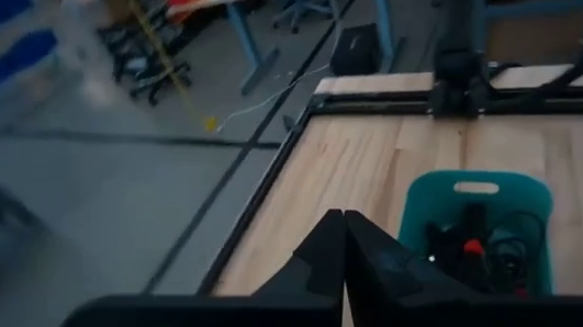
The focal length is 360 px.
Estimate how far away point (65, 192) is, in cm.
274.0
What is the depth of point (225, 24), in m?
4.711
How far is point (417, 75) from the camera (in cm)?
96.9
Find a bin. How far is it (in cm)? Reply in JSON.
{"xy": [422, 204], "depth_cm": 56.2}
